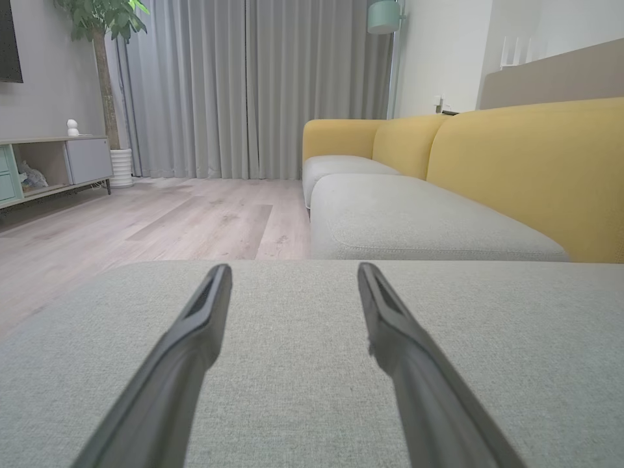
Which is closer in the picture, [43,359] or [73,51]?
[43,359]

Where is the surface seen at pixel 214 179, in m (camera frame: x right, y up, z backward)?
(-1.162, 0.652, -3.728)

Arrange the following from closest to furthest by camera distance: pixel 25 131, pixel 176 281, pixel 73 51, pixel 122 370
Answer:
pixel 122 370 < pixel 176 281 < pixel 25 131 < pixel 73 51

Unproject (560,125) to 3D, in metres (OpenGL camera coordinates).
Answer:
(0.660, 0.288, -0.870)

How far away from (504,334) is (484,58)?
6.455ft

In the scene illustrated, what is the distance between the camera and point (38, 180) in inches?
81.26

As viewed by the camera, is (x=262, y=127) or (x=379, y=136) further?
(x=262, y=127)

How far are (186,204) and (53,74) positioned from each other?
153.7cm

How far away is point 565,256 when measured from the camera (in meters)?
0.719

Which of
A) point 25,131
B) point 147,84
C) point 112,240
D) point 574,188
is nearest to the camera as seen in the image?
point 574,188

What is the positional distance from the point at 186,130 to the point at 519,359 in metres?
3.956

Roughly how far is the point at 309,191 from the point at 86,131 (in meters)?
2.355

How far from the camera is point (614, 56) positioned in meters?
1.058

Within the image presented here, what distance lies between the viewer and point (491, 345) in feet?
0.961

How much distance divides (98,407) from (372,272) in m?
0.242

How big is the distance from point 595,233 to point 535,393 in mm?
693

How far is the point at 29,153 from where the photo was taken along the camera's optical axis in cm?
213.3

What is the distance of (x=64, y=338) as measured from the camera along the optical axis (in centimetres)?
29.4

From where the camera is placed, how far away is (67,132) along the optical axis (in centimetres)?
247.6

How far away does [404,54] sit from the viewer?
3.132m

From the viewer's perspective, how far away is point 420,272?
0.455 meters

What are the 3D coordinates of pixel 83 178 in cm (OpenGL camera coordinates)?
(-176.8, 43.4, -233.8)
